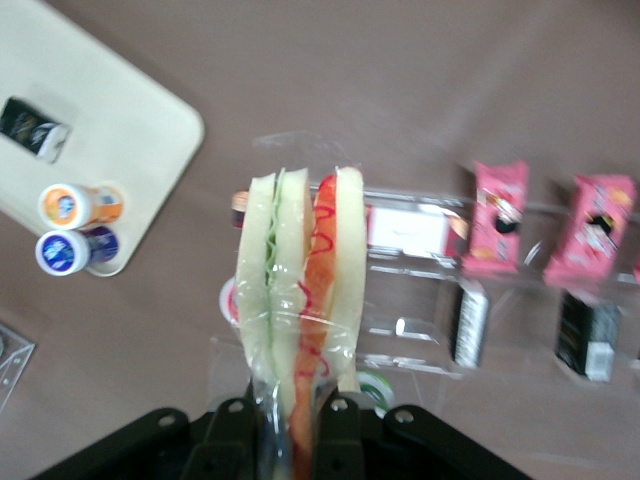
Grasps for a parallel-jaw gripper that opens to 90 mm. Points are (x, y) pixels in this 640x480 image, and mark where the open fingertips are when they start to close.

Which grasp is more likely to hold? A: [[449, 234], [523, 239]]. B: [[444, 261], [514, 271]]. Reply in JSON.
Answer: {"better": "A", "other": "off_balance"}

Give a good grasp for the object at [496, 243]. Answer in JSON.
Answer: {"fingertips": [[452, 208], [525, 216]]}

